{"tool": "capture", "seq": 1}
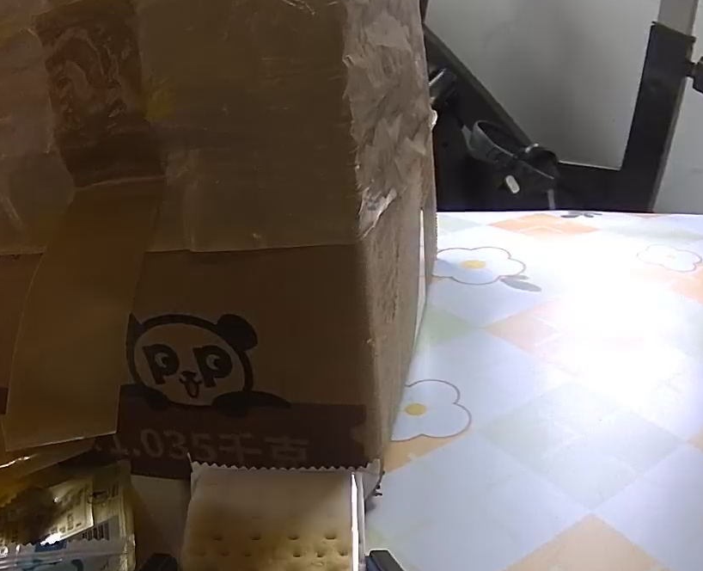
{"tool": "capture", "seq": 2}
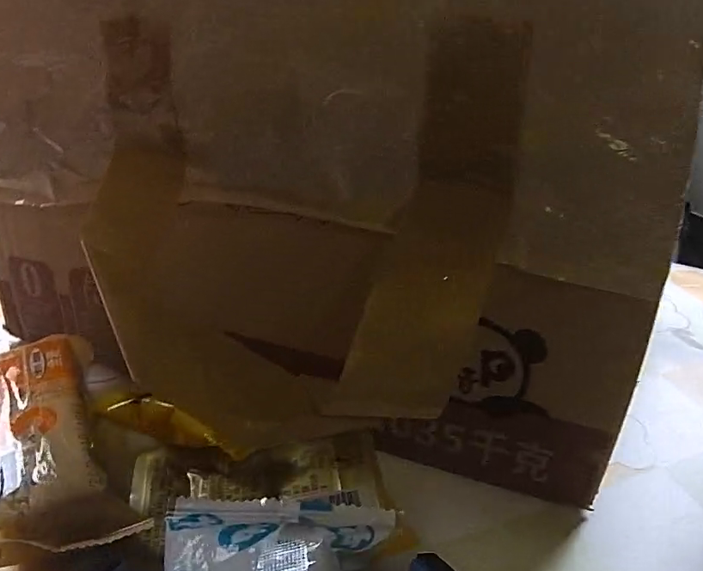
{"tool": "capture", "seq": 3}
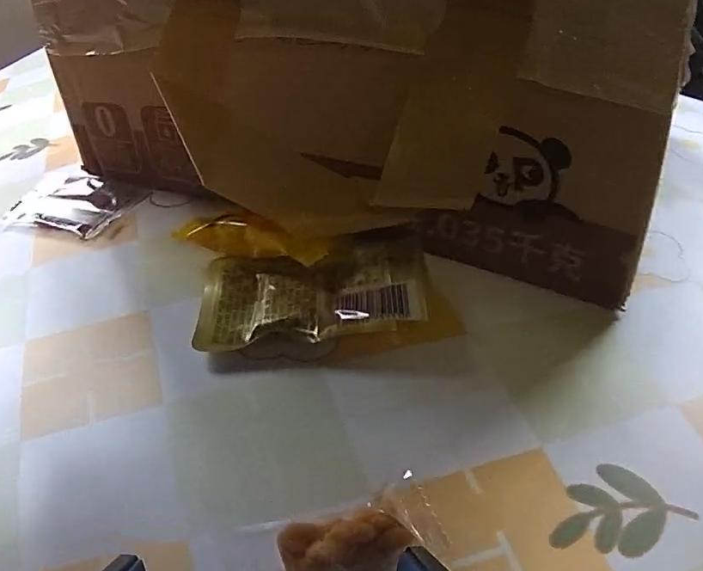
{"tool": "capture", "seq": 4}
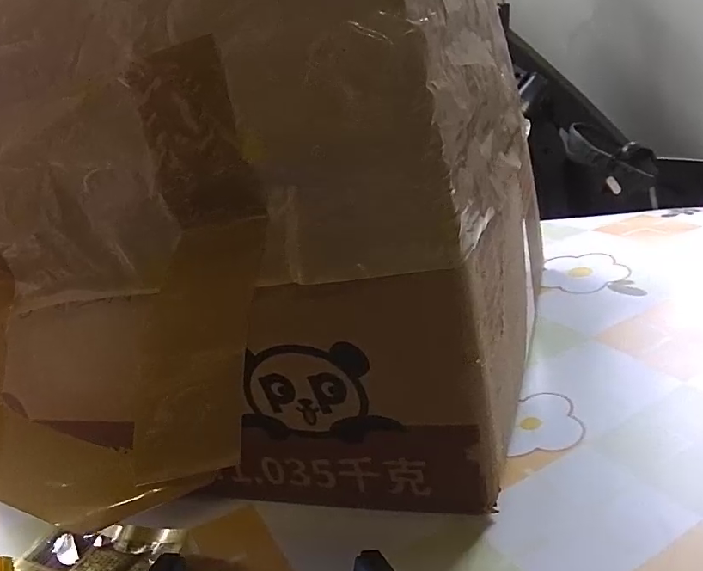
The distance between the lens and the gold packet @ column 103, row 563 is 18.5cm.
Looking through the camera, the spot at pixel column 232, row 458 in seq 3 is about 20.0cm away.
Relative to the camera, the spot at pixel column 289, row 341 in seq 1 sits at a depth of 18.2cm.
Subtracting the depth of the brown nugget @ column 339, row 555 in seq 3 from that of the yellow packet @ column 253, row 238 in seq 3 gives 9.9cm.
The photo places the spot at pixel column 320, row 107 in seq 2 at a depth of 19.4cm.
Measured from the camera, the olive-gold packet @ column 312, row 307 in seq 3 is 24.4cm away.
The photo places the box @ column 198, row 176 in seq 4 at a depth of 17.6cm.
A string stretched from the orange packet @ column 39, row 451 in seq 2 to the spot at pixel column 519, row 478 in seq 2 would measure 17.0cm.
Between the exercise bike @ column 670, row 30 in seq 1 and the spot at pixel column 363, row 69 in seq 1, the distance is 82.7cm.
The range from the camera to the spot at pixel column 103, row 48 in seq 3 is 28.3cm.
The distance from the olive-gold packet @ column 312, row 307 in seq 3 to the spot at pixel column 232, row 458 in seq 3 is 6.9cm.
